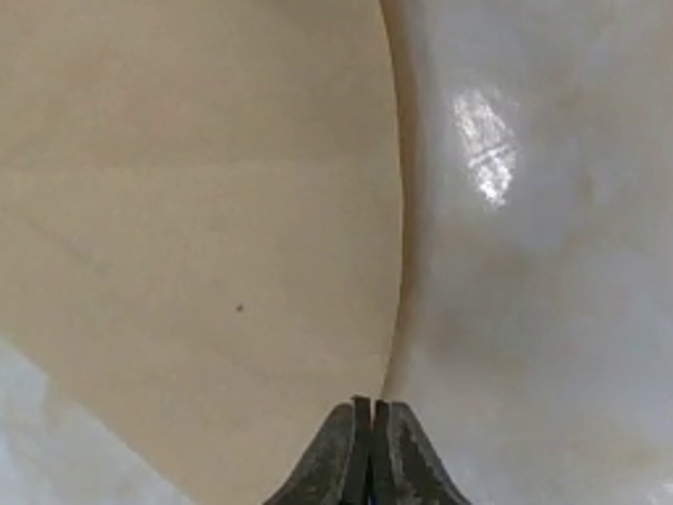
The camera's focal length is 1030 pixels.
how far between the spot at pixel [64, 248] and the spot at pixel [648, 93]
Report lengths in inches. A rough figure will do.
Around 4 inches, point to point.
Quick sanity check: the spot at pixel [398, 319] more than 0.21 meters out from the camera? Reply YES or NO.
NO.
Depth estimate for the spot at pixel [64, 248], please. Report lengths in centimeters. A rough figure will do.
I'd estimate 18 centimeters.
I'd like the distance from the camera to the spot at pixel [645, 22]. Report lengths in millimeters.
Its depth is about 138 millimeters.
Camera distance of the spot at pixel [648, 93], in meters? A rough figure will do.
Estimated at 0.14 meters.
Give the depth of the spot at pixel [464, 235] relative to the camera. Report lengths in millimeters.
It's roughly 154 millimeters from the lens.
